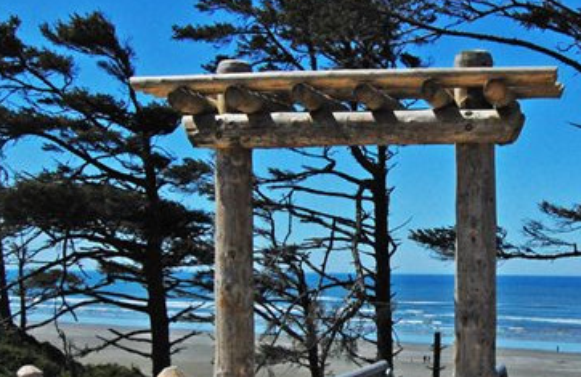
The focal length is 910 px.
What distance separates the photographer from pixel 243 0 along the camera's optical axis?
17372 mm

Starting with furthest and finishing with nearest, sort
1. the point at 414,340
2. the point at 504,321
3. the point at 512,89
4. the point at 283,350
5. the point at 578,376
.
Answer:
the point at 504,321 → the point at 414,340 → the point at 578,376 → the point at 283,350 → the point at 512,89

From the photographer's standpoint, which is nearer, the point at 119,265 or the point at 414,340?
the point at 119,265

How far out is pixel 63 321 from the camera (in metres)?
65.6

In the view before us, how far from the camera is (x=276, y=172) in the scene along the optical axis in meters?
17.6

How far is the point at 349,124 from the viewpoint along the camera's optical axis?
6.92 meters

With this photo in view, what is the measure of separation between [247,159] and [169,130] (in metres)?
11.8

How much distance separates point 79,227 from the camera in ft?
58.7

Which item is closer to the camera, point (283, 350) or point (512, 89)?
point (512, 89)

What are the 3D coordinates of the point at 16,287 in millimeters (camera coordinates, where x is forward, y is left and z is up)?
(20991, 5962, -2240)

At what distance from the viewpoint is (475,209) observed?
653 centimetres

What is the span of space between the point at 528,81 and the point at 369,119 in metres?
1.25

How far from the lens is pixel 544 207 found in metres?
13.8

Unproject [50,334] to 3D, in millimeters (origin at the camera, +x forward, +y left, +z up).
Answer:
(59276, 14936, -9287)

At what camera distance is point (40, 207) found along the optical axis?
57.3 feet

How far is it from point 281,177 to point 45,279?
5.96m

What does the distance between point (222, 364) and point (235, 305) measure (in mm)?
484

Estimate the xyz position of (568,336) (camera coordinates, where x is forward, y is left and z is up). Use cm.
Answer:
(4695, -1495, -790)

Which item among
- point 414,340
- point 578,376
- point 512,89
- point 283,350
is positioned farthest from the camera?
point 414,340

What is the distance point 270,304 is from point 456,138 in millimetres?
11541

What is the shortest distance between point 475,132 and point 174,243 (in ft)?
42.2

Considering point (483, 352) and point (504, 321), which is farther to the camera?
point (504, 321)

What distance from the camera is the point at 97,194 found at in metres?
17.5
